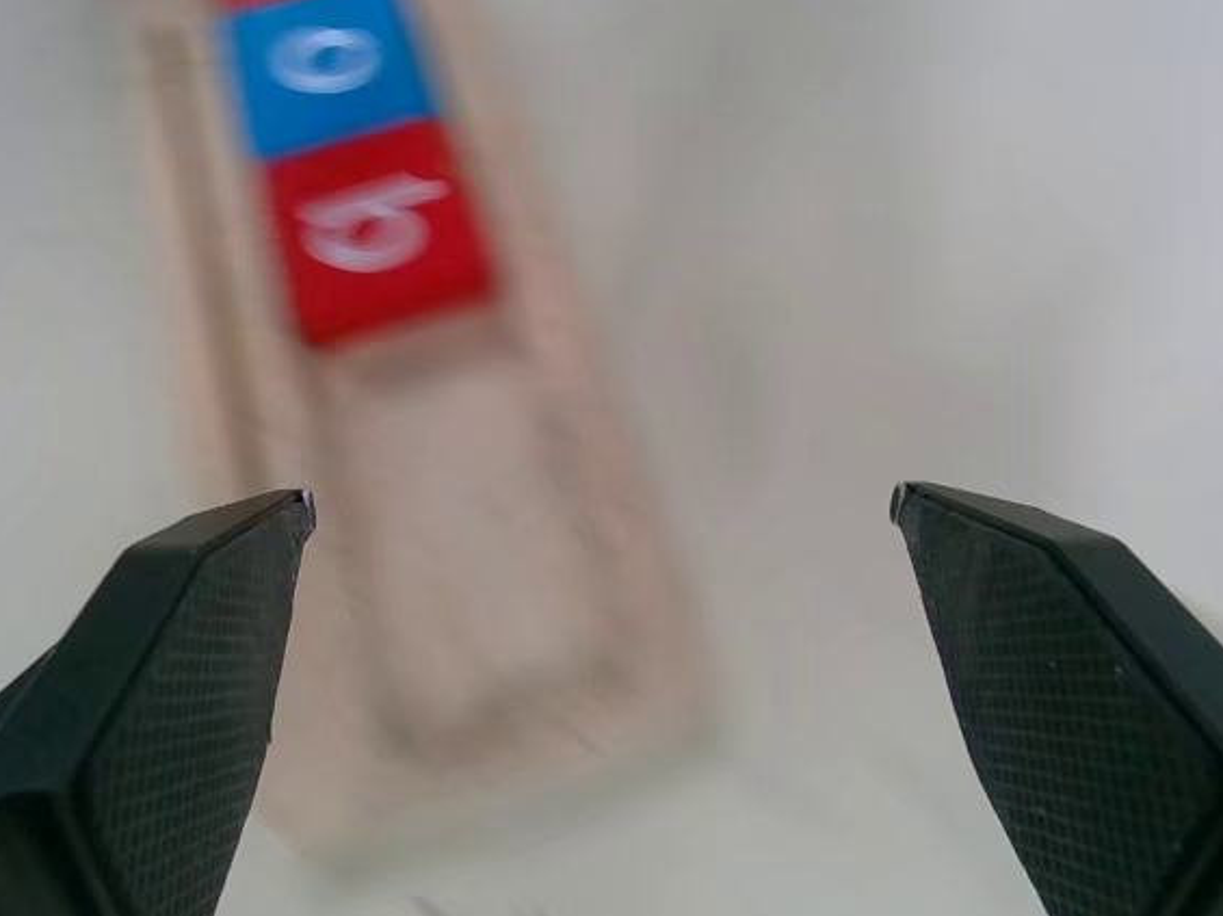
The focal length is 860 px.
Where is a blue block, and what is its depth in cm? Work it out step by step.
Location: (325, 61)
Opposite edges: (240, 89), (412, 46)
Size in pixels = sqrt((412 - 240)^2 + (89 - 46)^2) = 177 px
True size ≈ 3.1 cm
Depth = focal length * true size / size in pixels = 860 * 3.1 / 177 = 15.1 cm
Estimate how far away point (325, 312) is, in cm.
13.6
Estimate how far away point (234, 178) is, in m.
0.147
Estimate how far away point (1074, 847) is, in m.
0.068
